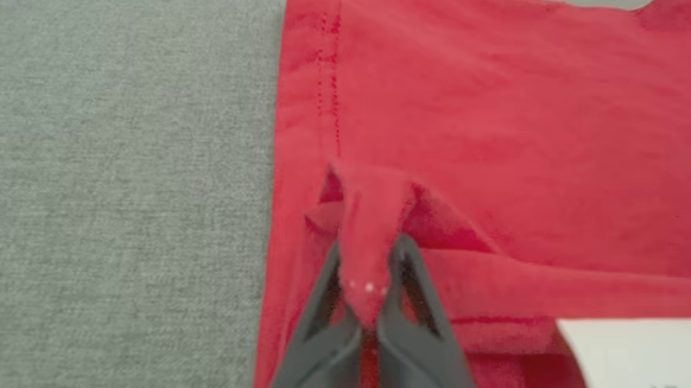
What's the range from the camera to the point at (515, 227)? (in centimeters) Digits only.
15.4

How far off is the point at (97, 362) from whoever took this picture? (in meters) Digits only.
0.121

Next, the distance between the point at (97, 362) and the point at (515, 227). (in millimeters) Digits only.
107

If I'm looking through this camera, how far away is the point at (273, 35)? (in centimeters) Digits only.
22.9

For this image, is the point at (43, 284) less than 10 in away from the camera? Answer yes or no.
yes

